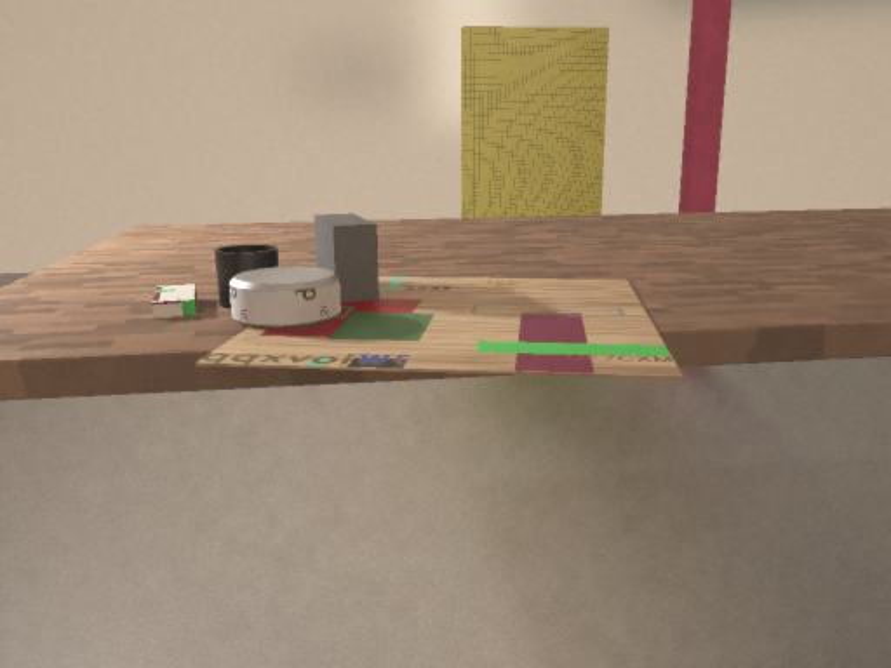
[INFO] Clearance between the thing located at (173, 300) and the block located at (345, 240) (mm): 114
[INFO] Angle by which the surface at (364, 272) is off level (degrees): 90
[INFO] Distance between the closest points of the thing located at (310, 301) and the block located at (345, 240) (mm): 20
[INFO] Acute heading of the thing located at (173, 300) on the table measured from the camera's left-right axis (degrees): 73
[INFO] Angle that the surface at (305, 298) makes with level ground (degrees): 89
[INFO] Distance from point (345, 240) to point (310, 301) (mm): 98
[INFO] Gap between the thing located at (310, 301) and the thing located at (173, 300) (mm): 39
